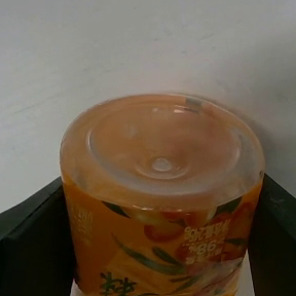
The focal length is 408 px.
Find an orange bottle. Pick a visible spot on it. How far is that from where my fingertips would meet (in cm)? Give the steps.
Where the fingertips would meet: at (164, 176), depth ≈ 14.9 cm
Orange bottle: at (161, 213), depth ≈ 9.7 cm
Forward = object depth − fingertip depth = 9.7 − 14.9 = -5.2 cm
Right of the fingertips ≈ 0.1 cm
Down from the fingertips ≈ 0.2 cm
Distance = √(forward² + right² + down²) = √((-5.2)² + 0.1² + 0.2²) = 5.2 cm
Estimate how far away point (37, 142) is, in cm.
20.5
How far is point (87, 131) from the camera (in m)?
0.122
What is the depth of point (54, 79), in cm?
18.6
